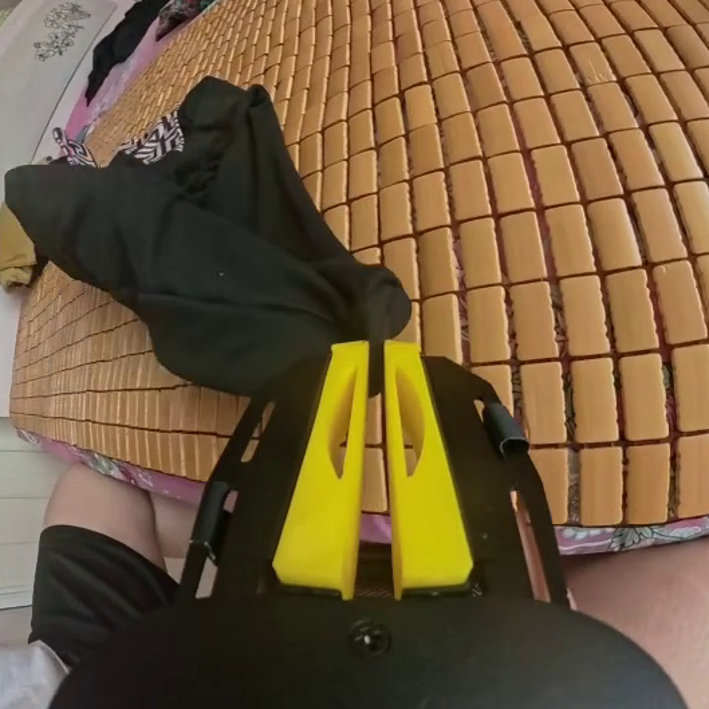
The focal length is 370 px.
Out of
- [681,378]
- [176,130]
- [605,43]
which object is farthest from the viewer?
[176,130]

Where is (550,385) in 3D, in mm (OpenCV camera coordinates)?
(96, 16, 168)

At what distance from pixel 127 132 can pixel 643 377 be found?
873 mm

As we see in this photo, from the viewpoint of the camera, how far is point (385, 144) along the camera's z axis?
0.25 meters

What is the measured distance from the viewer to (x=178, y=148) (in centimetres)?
40.5

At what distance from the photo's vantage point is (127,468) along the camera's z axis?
41.2 cm

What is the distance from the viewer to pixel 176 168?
0.38 m

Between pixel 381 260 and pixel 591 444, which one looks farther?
pixel 381 260

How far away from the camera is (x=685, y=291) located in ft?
0.44

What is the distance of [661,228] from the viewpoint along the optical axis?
144 mm

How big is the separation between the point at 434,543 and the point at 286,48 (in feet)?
1.65

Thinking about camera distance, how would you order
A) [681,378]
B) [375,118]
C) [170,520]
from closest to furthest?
1. [681,378]
2. [375,118]
3. [170,520]

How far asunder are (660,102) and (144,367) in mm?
493

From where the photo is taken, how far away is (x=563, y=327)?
170mm

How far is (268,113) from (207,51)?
354 mm

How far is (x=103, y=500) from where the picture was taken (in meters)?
0.46

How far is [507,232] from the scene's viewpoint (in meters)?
0.19

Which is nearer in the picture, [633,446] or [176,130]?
[633,446]

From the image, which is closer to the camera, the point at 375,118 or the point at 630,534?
the point at 630,534

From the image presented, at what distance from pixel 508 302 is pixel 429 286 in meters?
0.05

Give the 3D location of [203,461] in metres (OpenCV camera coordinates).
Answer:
(-0.128, 0.090, 0.295)

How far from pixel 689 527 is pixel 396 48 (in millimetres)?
399

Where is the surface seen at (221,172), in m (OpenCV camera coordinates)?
(-0.132, -0.177, 0.330)
